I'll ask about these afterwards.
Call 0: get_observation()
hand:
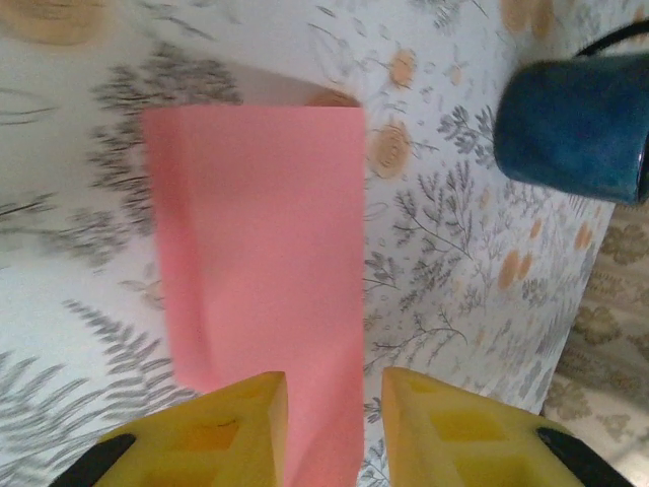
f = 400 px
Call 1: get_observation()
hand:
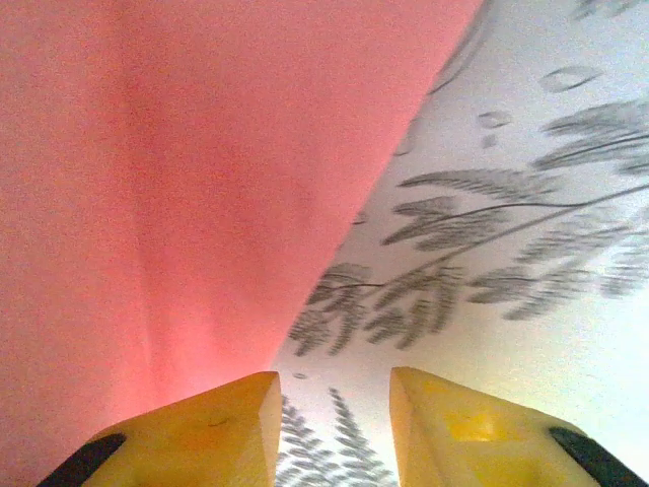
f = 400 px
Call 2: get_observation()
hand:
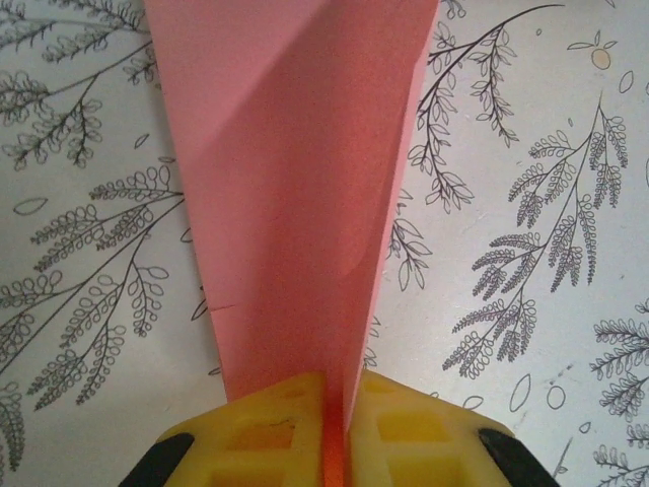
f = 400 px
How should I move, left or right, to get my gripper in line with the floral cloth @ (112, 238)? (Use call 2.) left
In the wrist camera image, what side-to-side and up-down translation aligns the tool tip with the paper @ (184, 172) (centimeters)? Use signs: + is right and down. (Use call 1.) (-4.0, -4.3)
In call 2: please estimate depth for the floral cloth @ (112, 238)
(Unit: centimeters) 9.4
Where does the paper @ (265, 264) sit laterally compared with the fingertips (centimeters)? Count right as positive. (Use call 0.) -2.6
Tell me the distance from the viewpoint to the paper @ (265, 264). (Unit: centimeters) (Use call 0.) 15.1
